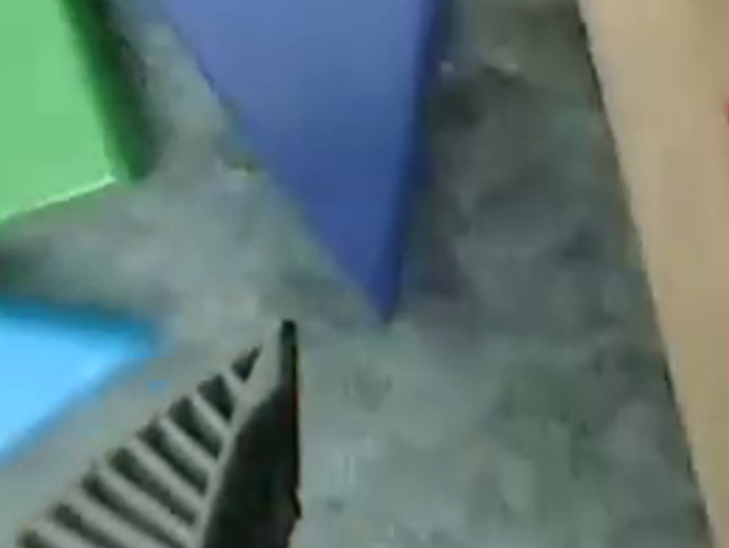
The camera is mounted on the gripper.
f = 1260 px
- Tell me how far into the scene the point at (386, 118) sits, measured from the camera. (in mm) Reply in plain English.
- I'd estimate 130 mm.
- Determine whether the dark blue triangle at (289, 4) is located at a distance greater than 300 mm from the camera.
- no
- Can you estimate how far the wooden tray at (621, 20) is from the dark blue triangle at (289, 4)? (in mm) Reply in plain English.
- Best guess: 34 mm.
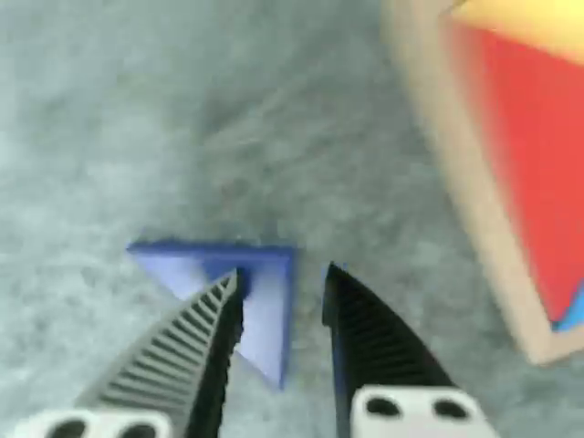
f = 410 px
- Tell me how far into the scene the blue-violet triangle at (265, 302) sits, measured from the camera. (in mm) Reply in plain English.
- I'd estimate 124 mm.
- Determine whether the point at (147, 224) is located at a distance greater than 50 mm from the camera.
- yes
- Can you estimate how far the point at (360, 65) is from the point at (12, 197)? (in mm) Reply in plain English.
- Best guess: 101 mm.
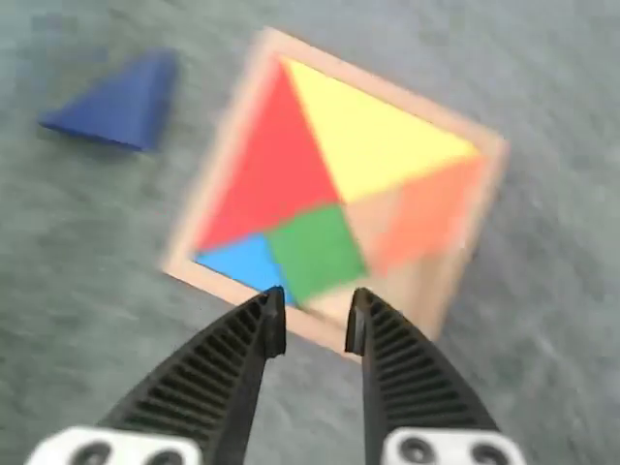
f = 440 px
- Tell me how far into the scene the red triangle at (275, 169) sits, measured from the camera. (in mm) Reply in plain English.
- I'd estimate 195 mm.
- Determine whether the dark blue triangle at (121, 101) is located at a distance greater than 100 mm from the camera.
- yes
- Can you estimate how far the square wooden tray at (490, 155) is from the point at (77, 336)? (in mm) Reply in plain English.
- Best guess: 204 mm.
